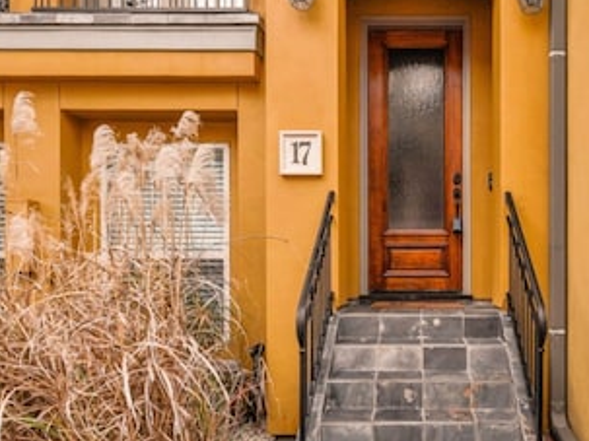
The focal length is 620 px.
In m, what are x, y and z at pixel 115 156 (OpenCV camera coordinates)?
(-1.19, -0.46, 4.47)

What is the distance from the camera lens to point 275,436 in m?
4.76

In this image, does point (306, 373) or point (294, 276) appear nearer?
point (306, 373)

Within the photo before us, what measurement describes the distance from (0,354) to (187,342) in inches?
39.6

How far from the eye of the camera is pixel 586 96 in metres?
3.65

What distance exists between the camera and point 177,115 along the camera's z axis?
18.7 feet

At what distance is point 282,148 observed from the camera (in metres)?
4.66

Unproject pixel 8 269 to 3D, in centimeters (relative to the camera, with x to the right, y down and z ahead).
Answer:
(-169, 26, 418)

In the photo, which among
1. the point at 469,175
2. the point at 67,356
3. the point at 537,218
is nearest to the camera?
the point at 67,356

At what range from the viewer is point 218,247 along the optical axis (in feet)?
19.1

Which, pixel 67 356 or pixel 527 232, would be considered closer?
pixel 67 356

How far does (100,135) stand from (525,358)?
3.21m

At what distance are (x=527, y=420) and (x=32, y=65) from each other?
4626mm

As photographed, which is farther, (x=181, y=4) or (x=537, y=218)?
(x=181, y=4)

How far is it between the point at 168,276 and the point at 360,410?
1.49 meters

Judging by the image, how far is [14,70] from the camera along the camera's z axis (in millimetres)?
5407

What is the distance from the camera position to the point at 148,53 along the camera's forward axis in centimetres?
520

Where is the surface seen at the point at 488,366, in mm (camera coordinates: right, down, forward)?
(1340, 993, 4211)

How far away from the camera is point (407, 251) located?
18.4 ft

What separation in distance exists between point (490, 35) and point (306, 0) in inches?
71.1

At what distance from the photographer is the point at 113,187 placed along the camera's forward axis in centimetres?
403

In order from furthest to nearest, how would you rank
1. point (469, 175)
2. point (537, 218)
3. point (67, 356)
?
point (469, 175) > point (537, 218) > point (67, 356)

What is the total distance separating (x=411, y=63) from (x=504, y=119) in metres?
1.33
